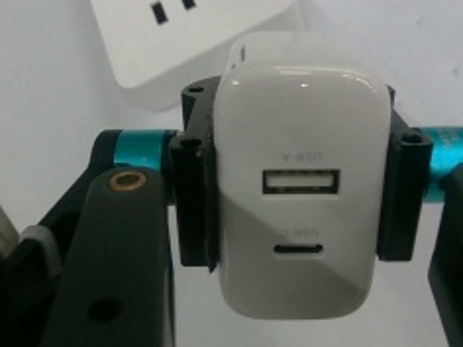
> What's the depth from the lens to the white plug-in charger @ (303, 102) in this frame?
About 80 millimetres from the camera.
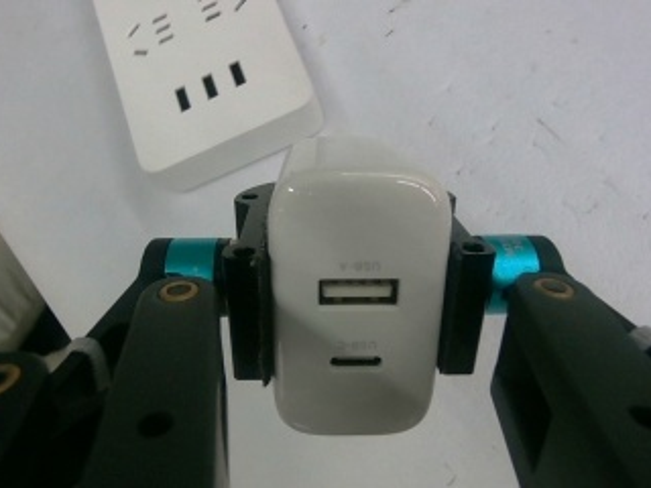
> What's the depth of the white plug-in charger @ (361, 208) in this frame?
About 81 millimetres from the camera.
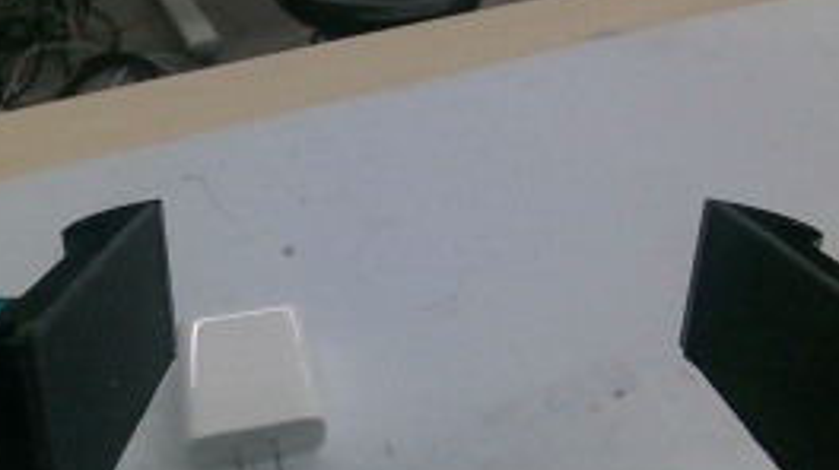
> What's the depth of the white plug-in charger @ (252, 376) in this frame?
About 238 millimetres from the camera.
